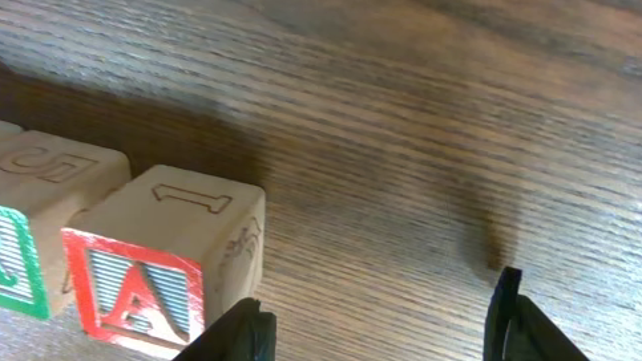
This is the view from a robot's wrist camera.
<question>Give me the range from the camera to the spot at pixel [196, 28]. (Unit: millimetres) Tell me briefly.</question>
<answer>94 mm or so.</answer>
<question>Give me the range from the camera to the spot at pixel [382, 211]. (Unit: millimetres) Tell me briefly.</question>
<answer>101 mm or so.</answer>
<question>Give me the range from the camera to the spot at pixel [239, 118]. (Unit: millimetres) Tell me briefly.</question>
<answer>101 mm or so.</answer>
